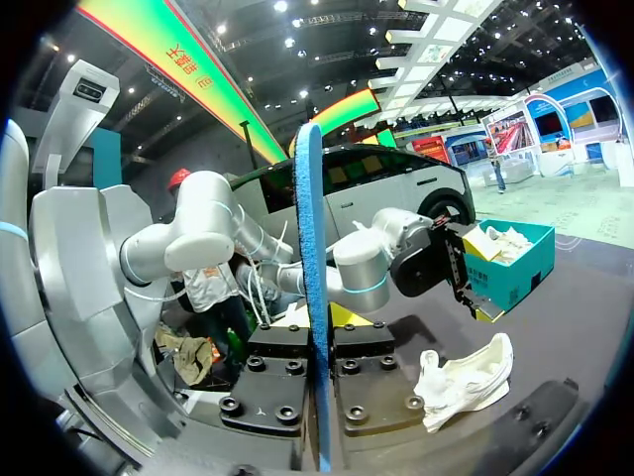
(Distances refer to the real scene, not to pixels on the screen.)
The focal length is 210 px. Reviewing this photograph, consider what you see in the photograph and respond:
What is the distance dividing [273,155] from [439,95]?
6067mm

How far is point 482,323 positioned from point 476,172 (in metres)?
6.882

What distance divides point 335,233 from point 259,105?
14.427 feet

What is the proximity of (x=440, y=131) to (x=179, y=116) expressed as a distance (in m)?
8.014

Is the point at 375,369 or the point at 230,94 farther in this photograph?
the point at 230,94

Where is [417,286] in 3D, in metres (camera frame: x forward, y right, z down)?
(0.269, 0.136, 0.082)

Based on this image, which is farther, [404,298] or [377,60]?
[377,60]

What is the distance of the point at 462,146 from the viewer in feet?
18.091

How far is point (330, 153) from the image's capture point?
8.910ft

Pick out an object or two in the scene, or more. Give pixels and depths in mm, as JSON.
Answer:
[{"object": "shoe", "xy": [466, 381], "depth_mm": 203}, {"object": "insole", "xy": [312, 298], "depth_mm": 81}]

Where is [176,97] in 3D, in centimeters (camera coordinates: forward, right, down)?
(324.4, -330.0, -297.8)

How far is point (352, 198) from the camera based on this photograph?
2.655 m

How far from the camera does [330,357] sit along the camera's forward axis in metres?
0.083

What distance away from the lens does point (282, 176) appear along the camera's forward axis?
2.735m

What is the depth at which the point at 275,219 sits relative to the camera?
2.698m

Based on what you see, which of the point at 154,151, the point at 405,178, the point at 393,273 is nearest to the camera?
the point at 393,273

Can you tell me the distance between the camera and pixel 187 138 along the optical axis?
4.805 metres

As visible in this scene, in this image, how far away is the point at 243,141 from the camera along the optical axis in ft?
16.414
